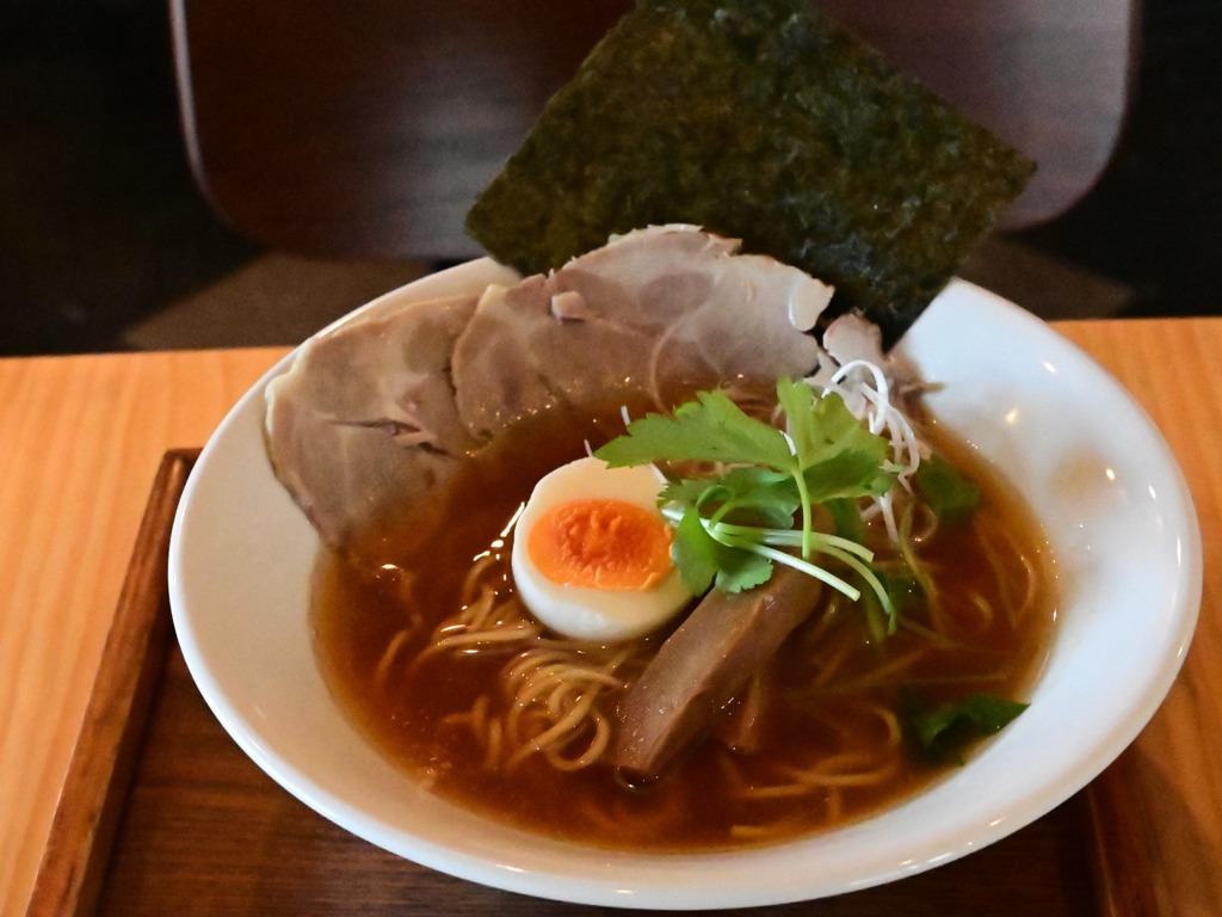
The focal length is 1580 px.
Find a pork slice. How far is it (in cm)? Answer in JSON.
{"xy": [633, 327], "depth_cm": 45.3}
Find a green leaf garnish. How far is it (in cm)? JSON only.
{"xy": [763, 487], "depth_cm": 36.6}
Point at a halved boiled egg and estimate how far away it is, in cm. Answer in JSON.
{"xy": [597, 552], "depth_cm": 39.5}
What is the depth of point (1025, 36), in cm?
55.7
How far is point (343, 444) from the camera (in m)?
0.41
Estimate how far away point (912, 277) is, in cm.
42.3
